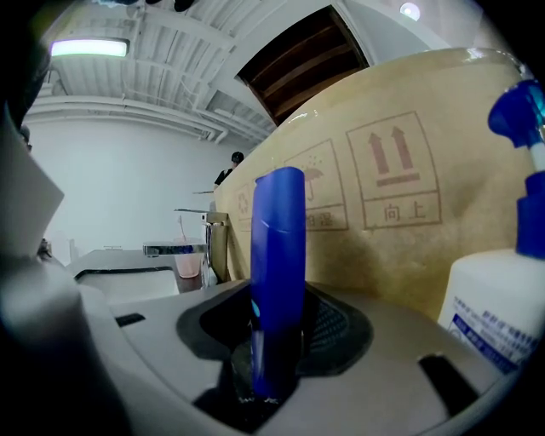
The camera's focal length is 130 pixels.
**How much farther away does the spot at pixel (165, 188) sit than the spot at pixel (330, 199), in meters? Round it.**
1.69 m

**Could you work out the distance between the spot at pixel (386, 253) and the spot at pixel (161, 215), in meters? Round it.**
2.58 m

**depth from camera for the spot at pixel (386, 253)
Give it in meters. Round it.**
0.07 m

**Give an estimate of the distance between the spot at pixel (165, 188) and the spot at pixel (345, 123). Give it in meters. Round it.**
2.58 m

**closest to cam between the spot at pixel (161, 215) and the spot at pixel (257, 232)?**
the spot at pixel (257, 232)

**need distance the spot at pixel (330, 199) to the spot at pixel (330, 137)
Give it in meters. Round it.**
0.05 m

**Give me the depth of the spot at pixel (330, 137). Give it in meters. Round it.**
0.08 m

